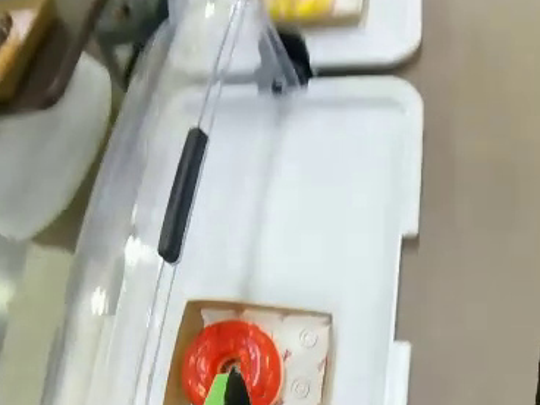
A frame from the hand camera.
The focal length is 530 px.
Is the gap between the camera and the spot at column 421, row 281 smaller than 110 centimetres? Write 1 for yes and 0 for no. 1
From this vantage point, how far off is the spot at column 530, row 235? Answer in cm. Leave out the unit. 48.4
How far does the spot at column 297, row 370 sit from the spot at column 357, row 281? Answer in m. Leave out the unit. 0.099
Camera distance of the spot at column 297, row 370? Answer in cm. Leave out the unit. 44.8
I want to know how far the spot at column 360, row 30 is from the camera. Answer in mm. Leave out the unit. 616
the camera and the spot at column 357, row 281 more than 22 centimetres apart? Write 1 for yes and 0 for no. 1
